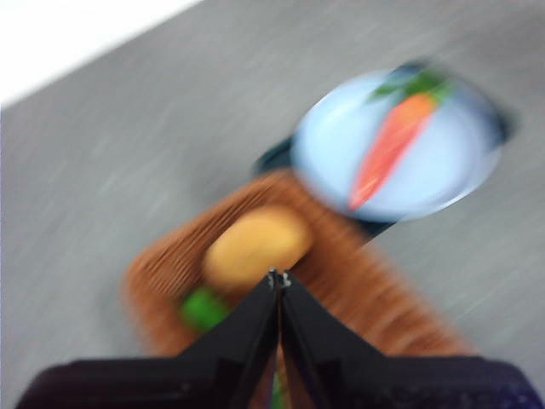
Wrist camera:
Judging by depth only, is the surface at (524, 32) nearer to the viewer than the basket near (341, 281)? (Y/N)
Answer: N
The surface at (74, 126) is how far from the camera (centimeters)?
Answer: approx. 57.5 centimeters
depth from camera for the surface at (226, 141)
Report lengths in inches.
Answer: approx. 20.1 inches
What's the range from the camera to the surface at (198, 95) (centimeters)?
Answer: approx. 56.5 centimeters
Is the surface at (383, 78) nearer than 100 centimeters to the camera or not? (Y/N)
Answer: Y
